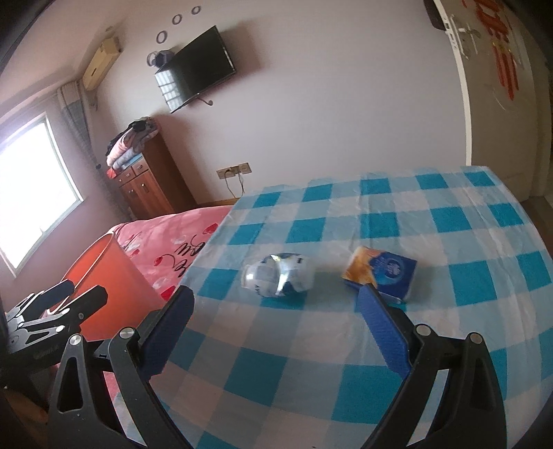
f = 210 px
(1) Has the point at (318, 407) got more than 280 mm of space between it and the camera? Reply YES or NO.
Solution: NO
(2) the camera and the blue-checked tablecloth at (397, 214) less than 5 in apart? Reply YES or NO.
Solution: NO
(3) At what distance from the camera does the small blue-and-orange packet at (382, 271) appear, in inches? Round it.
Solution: About 8 in
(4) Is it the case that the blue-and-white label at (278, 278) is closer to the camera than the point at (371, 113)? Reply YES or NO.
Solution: YES
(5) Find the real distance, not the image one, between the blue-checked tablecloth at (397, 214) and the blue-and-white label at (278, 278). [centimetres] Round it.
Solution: About 20 cm
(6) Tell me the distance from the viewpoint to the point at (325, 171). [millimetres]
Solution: About 1465 mm
